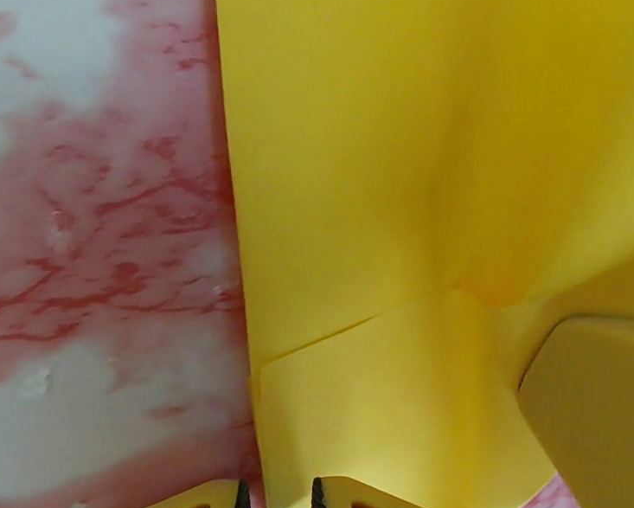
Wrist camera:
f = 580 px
Say the depth of the paper at <432, 25>. In cm, please. Digits only. 8.2
Depth ordering question: point <326, 13> in front of point <279, 469> relative to the camera? Yes.
depth of point <177, 73>
In cm, please. Digits only. 6.9
What's the camera depth reading for point <419, 319>? In cm, please. Digits only. 10.0
Find the distance between point <251, 99> and the camera. In cm, please. Digits only. 7.4
So how far is point <61, 485> from the paper at <432, 25>? In cm, please. Digits only. 8.9
